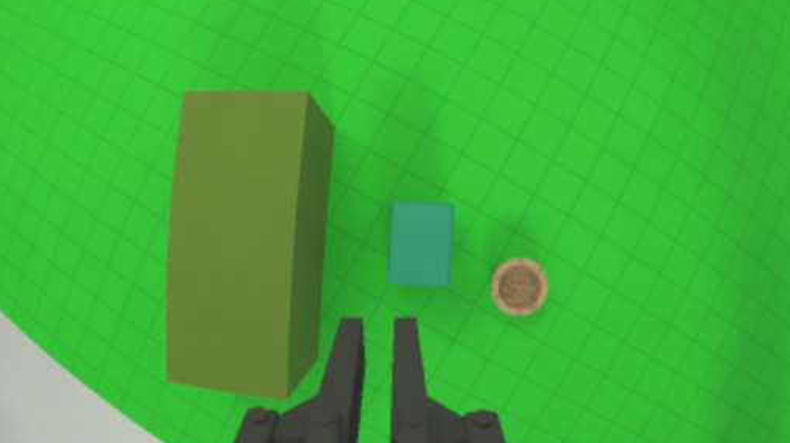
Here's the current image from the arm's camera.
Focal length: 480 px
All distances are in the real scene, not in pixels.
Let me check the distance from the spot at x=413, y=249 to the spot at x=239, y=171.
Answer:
88 millimeters
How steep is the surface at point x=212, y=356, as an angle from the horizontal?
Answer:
0 deg
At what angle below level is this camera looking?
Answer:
88 deg
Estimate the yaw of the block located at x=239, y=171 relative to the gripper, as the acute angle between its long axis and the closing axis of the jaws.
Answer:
85 deg
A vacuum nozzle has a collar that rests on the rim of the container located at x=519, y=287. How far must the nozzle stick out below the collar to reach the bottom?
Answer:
10 millimeters
